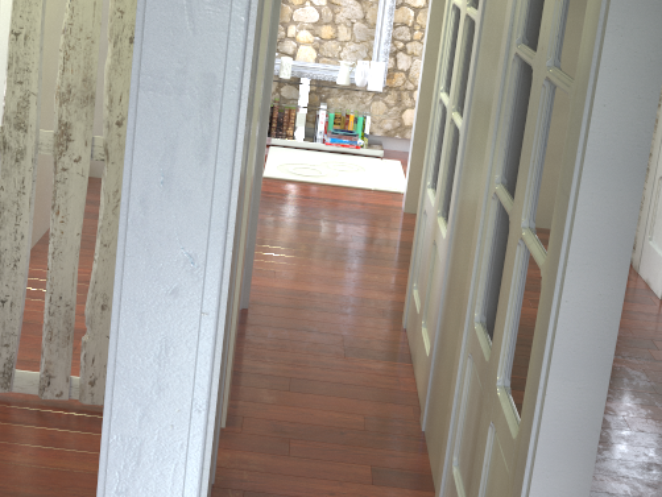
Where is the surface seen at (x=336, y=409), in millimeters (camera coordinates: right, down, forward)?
(22, 644, 4793)

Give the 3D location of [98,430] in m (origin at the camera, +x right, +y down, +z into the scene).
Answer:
(-0.86, 0.67, 4.35)

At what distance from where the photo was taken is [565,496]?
2.76 metres

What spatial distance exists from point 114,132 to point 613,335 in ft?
7.20

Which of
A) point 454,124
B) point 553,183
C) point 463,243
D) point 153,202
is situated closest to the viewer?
point 153,202

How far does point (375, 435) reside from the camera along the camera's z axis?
4.61 meters

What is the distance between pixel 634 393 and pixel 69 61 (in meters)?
2.91

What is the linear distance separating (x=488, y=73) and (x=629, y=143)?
4.94 feet

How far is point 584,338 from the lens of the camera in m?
2.65

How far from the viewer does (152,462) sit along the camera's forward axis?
4.64 feet

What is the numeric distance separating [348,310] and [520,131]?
2.36m

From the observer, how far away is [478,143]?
13.3 feet

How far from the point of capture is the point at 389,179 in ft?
28.7

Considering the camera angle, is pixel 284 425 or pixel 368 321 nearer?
pixel 284 425

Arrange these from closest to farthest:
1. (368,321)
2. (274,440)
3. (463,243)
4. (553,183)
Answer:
(463,243)
(274,440)
(368,321)
(553,183)

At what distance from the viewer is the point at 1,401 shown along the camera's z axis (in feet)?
14.7

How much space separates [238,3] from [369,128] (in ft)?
28.3

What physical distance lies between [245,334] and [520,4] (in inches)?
96.5

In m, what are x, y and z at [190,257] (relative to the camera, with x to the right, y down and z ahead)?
(-0.16, 0.01, 1.34)

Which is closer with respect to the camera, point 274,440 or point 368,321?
point 274,440

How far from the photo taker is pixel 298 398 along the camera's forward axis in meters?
4.84

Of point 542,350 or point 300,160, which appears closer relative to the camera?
point 542,350

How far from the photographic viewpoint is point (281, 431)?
14.9 feet
